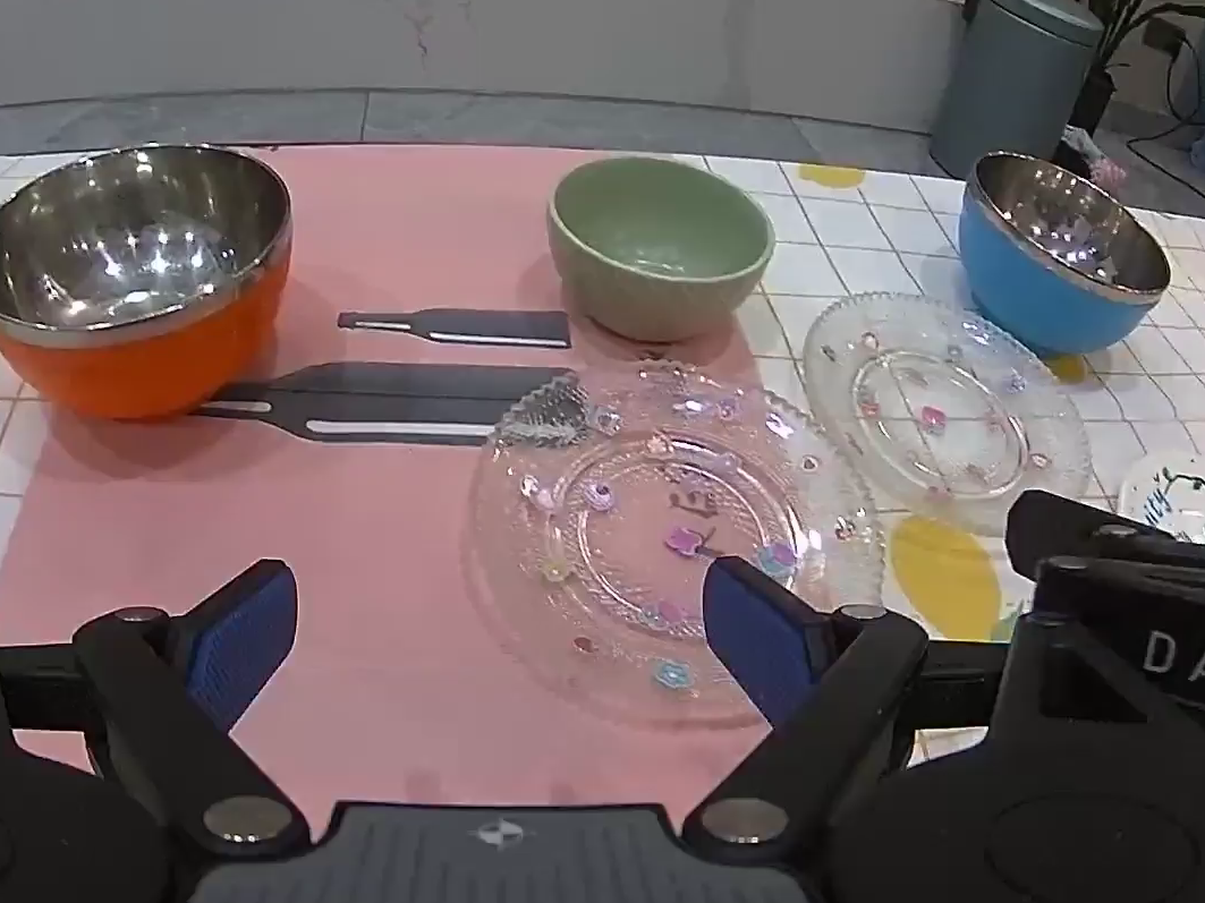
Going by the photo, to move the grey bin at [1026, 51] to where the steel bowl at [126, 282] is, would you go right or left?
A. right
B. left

B

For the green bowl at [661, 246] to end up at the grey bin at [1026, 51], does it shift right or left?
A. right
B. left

A

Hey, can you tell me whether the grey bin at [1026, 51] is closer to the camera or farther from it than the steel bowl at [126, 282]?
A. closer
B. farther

B

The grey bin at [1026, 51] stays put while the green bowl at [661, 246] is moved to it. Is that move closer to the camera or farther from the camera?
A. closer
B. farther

B

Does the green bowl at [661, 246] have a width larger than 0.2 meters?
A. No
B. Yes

A

